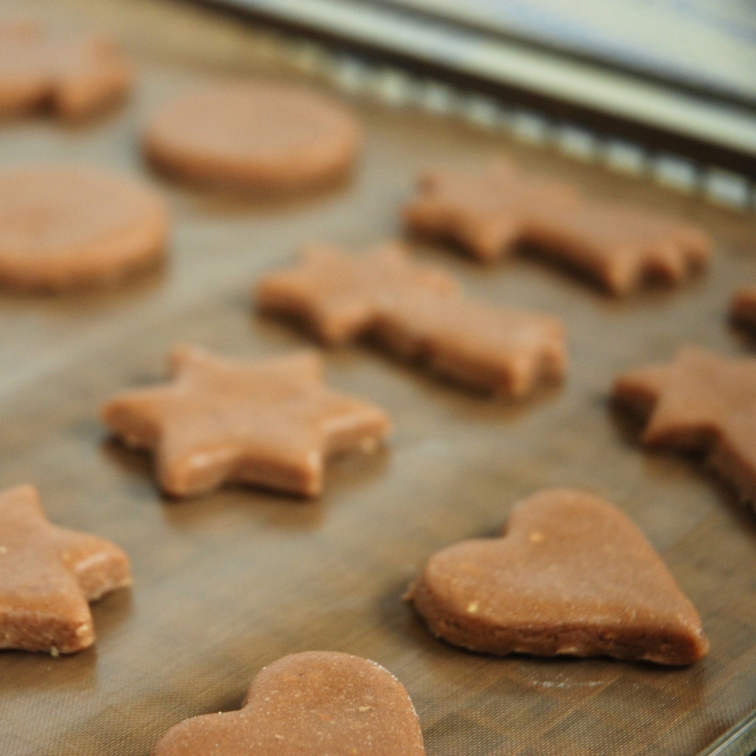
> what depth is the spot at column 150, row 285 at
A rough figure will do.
40 cm
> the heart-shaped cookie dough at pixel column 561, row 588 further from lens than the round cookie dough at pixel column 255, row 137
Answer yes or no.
no
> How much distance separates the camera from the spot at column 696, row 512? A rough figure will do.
34 cm
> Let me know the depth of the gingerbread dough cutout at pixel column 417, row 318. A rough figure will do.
38 cm
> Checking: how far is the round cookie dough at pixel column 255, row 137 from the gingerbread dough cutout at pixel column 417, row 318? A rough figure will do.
10 cm
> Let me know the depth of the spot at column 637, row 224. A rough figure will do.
42 cm
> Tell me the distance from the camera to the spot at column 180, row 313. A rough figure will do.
39 cm
